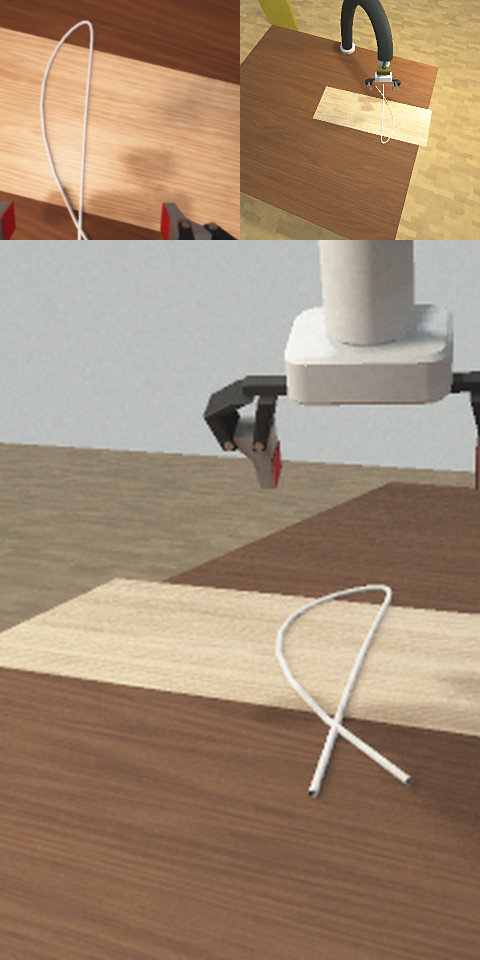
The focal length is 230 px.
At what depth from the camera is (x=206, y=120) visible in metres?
0.294

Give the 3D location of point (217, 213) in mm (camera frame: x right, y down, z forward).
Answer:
(116, 112, 272)

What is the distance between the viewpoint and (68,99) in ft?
0.935

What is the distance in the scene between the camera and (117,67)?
299 mm

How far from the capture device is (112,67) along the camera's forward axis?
29.8 cm

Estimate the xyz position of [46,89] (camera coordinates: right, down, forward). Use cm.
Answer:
(-9.4, -3.9, 28.5)

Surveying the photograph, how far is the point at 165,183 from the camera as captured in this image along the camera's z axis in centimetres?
27.4

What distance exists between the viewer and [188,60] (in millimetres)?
309

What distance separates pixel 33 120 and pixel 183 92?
0.636 feet

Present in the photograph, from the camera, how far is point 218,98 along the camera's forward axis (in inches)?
11.87

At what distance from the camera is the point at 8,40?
295 millimetres

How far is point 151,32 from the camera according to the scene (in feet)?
1.028

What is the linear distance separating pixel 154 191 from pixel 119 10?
0.800 feet

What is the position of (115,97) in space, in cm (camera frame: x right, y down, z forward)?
(-0.6, -2.9, 29.1)
